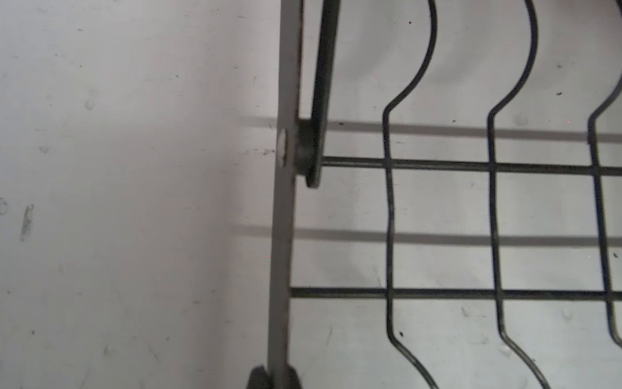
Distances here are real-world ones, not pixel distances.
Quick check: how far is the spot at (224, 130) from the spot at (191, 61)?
My estimate is 1.2in.
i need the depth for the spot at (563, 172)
Its depth is about 5.9in.
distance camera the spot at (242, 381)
Its depth is about 5.2in.
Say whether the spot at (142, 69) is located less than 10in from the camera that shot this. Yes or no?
yes
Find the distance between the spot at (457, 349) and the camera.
Close to 5.5in.
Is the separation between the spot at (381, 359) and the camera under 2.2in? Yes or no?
no
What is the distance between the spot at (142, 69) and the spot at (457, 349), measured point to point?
approx 5.8in
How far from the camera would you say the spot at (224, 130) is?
About 5.5in.
